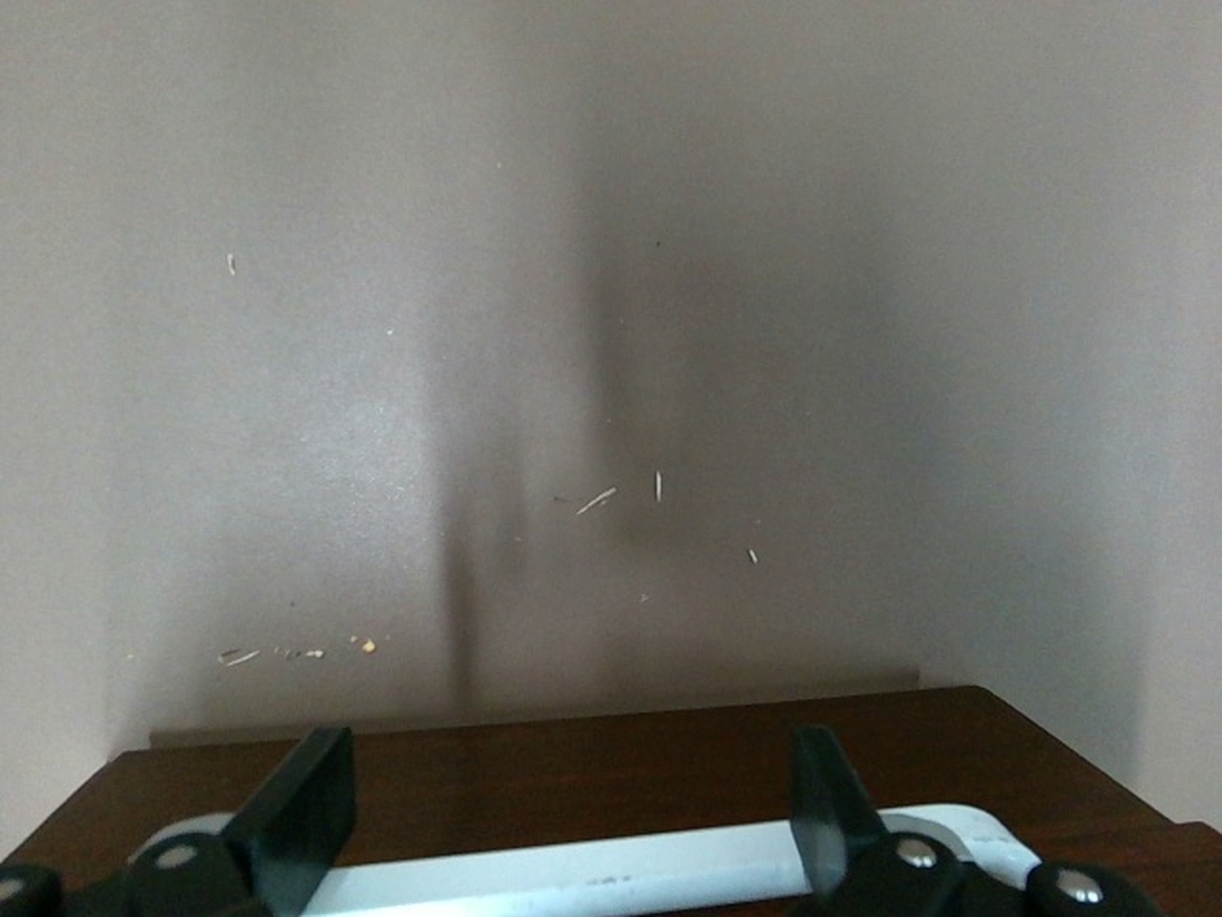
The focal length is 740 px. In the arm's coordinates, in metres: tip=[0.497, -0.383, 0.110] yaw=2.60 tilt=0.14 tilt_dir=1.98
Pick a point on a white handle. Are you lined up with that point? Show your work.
White handle: at (611, 872)
Going straight down, the gripper lands at: (553, 580)
Gap right in the picture ≈ 0.007 m
Gap up in the picture ≈ -0.018 m
Picture right, in the arm's axes = (cos(yaw), sin(yaw)) = (cos(2.60), sin(2.60)) = (-0.857, 0.516)
Picture up, in the arm's axes = (-sin(yaw), cos(yaw)) = (-0.516, -0.857)
Move = gap right × picture right + gap up × picture up = 0.007 × (-0.857, 0.516) + (-0.018) × (-0.516, -0.857) = (0.003, 0.019) m
Goal = tip + move = (0.497, -0.383) + (0.003, 0.019) = (0.500, -0.364) m
Distance to move = √(0.003² + 0.019²) = 0.019 m
Lined up (within 0.02 m)? 0.019 < 0.02, so yes
